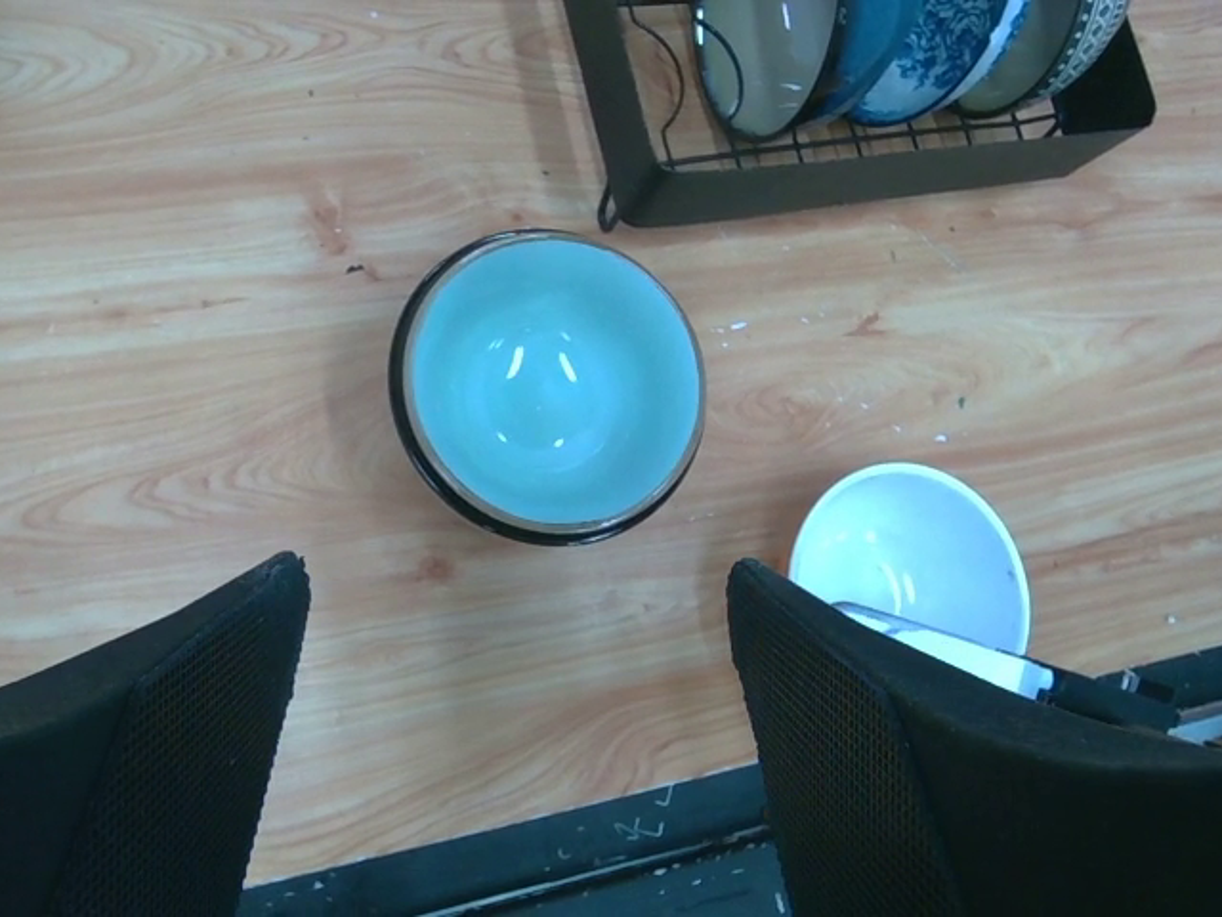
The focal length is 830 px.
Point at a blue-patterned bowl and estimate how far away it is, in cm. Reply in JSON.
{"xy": [900, 86], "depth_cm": 39.8}
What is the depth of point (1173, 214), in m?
0.496
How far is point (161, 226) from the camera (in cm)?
37.5
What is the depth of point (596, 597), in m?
0.385
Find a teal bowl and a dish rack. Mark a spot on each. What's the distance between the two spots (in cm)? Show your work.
Teal bowl: at (547, 352), depth ≈ 35.8 cm
Dish rack: at (720, 176), depth ≈ 35.3 cm
Offset across the image ≈ 10.6 cm
Depth offset = 35.8 - 35.3 = 0.5 cm
Total distance = √(offset across the image² + depth offset²) = √(10.6² + 0.5²) = 10.6 cm
